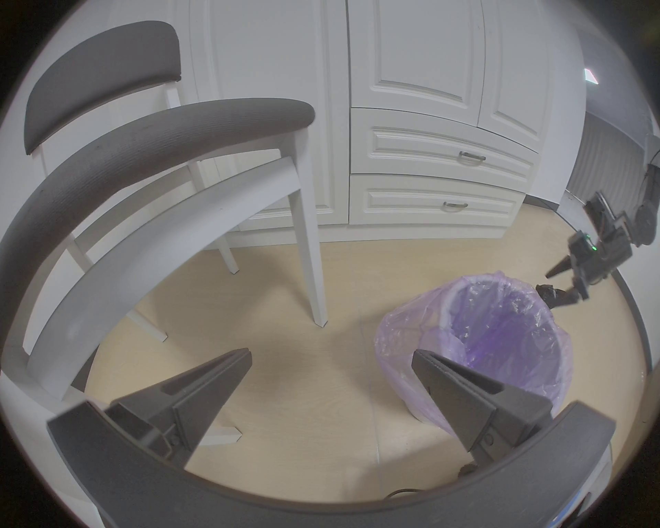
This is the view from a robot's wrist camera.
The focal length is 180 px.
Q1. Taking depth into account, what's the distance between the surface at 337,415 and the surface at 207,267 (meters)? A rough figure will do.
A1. It comes to 0.65 m.

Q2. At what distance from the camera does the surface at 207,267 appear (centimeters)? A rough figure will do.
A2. It's about 61 cm away.

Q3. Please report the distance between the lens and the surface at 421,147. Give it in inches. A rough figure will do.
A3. That's 17 in.

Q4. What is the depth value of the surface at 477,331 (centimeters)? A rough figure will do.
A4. Around 24 cm.

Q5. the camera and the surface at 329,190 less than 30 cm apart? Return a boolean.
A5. false

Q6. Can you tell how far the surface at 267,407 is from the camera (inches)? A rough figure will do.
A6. The camera is 12 in from the surface at 267,407.

